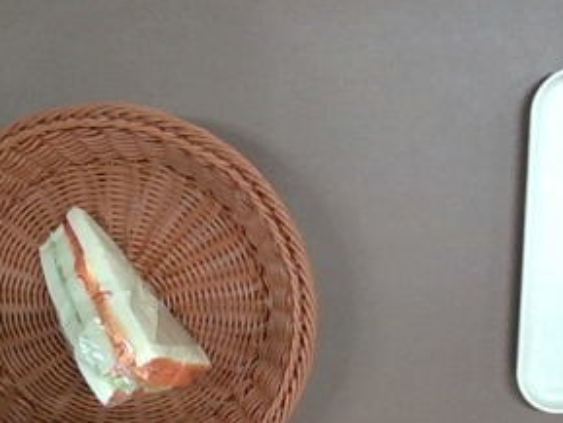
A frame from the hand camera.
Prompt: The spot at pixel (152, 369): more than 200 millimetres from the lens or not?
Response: yes

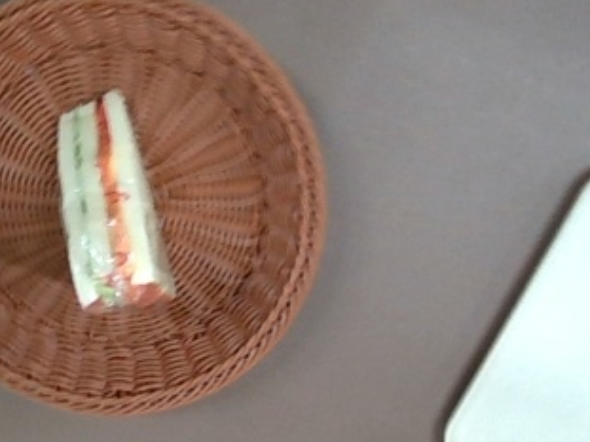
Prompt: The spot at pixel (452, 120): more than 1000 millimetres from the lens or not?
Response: no

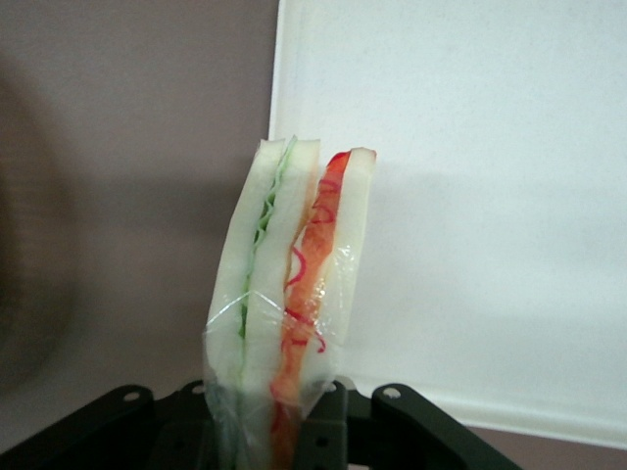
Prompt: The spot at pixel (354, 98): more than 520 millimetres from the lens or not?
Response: no

